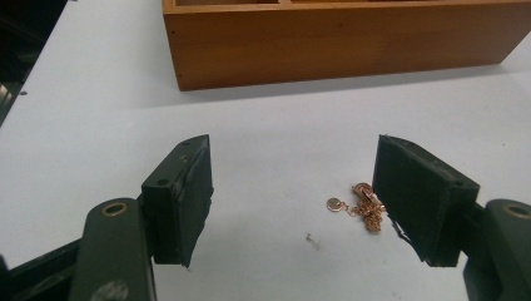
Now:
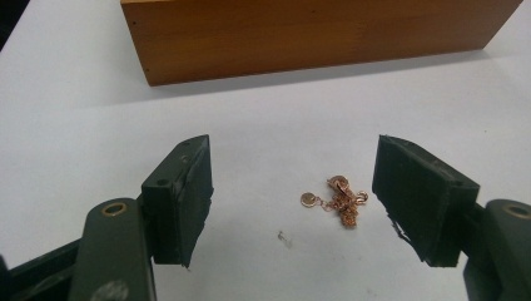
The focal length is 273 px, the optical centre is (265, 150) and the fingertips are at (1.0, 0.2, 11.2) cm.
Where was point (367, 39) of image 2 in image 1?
[389, 52]
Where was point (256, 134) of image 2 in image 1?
[282, 140]
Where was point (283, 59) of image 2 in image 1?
[308, 69]
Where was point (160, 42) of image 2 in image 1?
[195, 50]
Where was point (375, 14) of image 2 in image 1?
[398, 29]
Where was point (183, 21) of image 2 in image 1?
[218, 32]
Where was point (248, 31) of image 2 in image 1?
[278, 42]
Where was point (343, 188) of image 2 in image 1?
[369, 194]
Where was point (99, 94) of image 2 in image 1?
[133, 97]
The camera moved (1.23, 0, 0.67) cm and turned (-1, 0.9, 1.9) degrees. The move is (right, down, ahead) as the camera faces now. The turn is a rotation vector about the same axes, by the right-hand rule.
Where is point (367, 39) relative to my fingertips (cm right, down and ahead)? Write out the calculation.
Match in image 1: (389, 52)
Lens distortion: small
With the camera's turn undone = (389, 52) rotated by (1, -0.9, -1.9) degrees = (381, 43)
Parallax in x = 381 − 367 = 14 px
Pixels from centre = 381 − 265 = 116 px
Depth = (focal length × move right − pixels from centre × move ahead) ÷ parallax = (273 × 1.23 − 116 × 0.67) ÷ 14 = (335.79 − 77.72) ÷ 14 = 258.07 ÷ 14 = 18.4 cm
Right of the camera = (x − centre x) × depth ÷ focal length = (367 − 265) × 18.4 ÷ 273 = 6.9 cm
Down from the camera = (y − centre y) × depth ÷ focal length = (39 − 150) × 18.4 ÷ 273 = -7.5 cm
From the fingertips = (right, down, depth) − fingertips = (6.9, -7.5, 18.4) − (1.0, 0.2, 11.2) = (5.9, -7.7, 7.2) cm
Between the fingers? no
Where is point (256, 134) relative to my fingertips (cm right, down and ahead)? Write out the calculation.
Match in image 1: (282, 140)
Lens distortion: small
With the camera's turn undone = (282, 140) rotated by (1, -0.9, -1.9) degrees = (277, 135)
Parallax in x = 277 − 256 = 21 px
Pixels from centre = 277 − 265 = 12 px
Depth = (focal length × move right − pixels from centre × move ahead) ÷ parallax = (273 × 1.23 − 12 × 0.67) ÷ 21 = (335.79 − 8.04) ÷ 21 = 327.75 ÷ 21 = 15.6 cm
Right of the camera = (x − centre x) × depth ÷ focal length = (256 − 265) × 15.6 ÷ 273 = -0.5 cm
Down from the camera = (y − centre y) × depth ÷ focal length = (134 − 150) × 15.6 ÷ 273 = -0.9 cm
From the fingertips = (right, down, depth) − fingertips = (-0.5, -0.9, 15.6) − (1.0, 0.2, 11.2) = (-1.5, -1.1, 4.4) cm
Between the fingers? no
